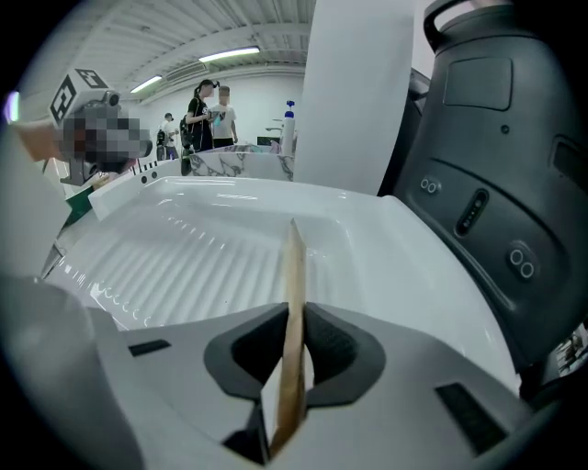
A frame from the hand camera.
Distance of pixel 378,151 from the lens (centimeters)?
28.1 centimeters
